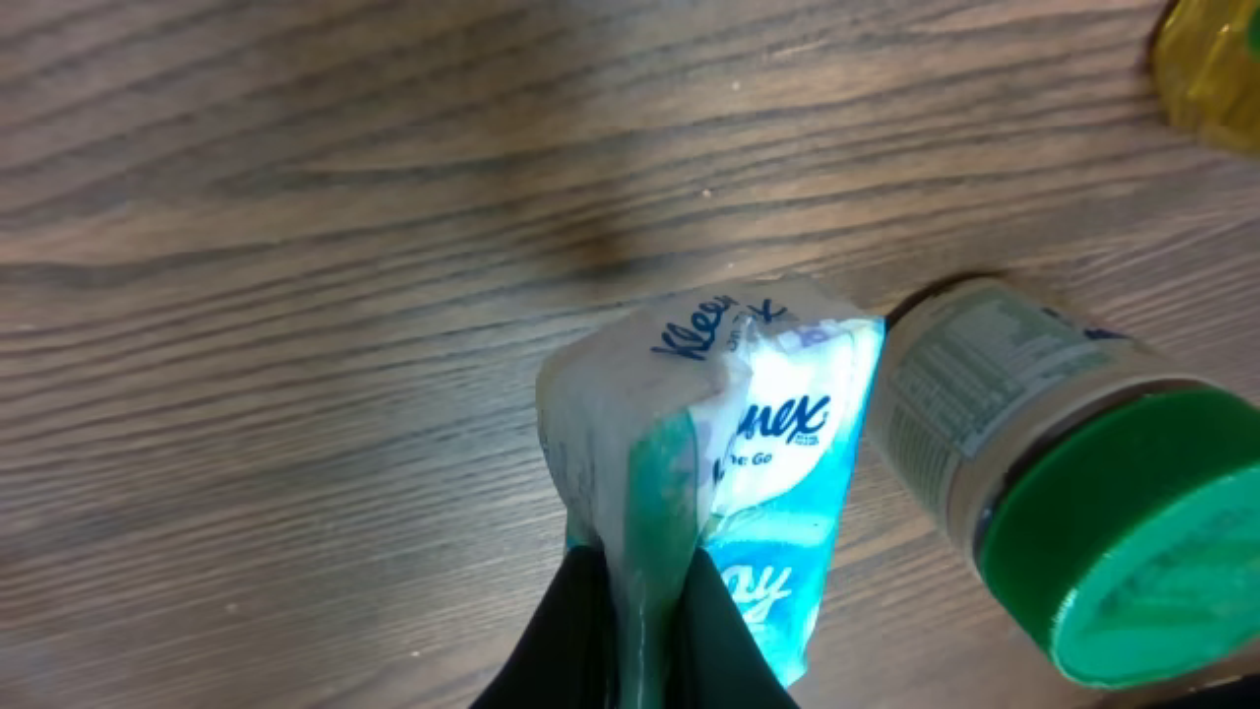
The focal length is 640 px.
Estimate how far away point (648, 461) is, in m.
0.072
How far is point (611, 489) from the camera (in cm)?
7.6
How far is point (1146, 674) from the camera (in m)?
0.141
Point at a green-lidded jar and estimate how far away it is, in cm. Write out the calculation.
Location: (1073, 451)
Endpoints: (968, 560), (1196, 375)
Size in the image = sqrt((1196 - 968)^2 + (560 - 375)^2) = 294 px
Actual size ≈ 6.0 cm
Depth = focal length * actual size / size in the image = 640 * 6.0 / 294 = 13.1 cm
